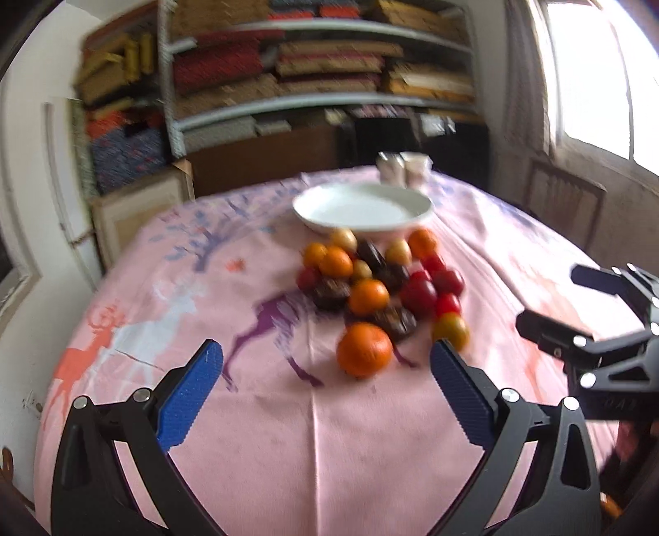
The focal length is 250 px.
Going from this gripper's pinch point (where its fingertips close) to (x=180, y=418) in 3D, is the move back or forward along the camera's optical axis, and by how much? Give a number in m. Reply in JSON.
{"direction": "back", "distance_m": 0.065}

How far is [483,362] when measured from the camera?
19.1cm

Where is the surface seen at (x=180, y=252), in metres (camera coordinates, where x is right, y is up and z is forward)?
(-0.257, 0.034, 0.396)

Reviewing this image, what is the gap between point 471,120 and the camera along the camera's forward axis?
1.243 metres

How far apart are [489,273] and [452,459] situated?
259 mm

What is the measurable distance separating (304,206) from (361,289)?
0.886 feet

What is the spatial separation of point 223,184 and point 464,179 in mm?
1412

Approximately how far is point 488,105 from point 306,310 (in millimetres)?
1850

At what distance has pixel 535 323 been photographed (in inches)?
4.24

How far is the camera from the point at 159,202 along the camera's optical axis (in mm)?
1059

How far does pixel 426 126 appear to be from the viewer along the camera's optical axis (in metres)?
1.163

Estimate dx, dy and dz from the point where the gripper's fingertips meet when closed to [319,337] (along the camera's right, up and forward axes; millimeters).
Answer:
(-6, -29, 111)

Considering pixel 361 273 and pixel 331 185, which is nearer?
pixel 361 273

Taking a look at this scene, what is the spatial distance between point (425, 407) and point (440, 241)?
0.944ft

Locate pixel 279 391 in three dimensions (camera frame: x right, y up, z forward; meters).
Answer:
(-0.039, -0.099, 0.193)

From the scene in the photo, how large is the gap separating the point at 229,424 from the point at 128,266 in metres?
0.368

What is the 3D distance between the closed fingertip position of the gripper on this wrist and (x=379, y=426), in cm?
9.5

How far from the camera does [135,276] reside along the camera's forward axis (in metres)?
0.337

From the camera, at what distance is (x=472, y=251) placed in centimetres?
35.2

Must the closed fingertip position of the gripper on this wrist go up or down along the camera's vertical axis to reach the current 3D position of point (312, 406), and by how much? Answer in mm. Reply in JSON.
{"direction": "down", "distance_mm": 71}

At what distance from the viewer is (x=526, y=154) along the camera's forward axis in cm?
106.6

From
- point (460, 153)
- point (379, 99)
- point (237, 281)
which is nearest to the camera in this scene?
point (237, 281)

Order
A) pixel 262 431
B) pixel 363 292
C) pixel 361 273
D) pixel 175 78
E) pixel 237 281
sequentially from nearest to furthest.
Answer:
pixel 262 431 → pixel 363 292 → pixel 361 273 → pixel 237 281 → pixel 175 78

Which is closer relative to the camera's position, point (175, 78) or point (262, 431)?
point (262, 431)

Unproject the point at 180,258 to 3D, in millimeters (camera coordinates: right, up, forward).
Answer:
(-245, 22, 377)

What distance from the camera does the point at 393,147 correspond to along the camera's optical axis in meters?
1.199

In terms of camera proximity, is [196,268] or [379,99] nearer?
[196,268]
